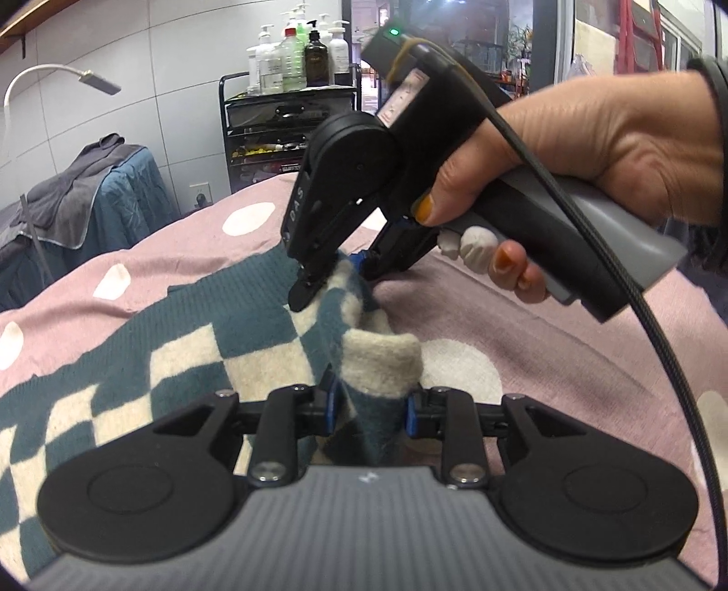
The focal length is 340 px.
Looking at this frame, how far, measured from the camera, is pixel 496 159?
4.63 inches

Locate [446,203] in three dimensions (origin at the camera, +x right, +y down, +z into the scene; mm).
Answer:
(35, -39, 141)

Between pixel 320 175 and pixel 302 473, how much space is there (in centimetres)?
12.2

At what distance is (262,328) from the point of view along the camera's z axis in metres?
0.196

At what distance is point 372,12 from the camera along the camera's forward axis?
276.1 cm

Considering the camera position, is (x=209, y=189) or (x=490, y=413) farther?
(x=209, y=189)

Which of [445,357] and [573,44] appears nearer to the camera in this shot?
[445,357]

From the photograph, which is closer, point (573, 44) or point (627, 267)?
point (627, 267)

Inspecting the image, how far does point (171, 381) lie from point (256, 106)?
73.5 cm

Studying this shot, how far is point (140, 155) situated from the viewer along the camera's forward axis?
2.806 ft

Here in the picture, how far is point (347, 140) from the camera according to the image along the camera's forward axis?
0.436 ft

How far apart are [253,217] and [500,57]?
4087 millimetres

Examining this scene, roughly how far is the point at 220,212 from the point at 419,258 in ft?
0.954

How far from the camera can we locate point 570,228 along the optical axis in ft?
0.348

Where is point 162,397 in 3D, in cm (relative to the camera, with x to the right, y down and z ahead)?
(-11.2, 5.8, 15.4)

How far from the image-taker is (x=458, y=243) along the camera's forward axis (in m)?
0.155

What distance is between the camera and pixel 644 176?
8.0 cm
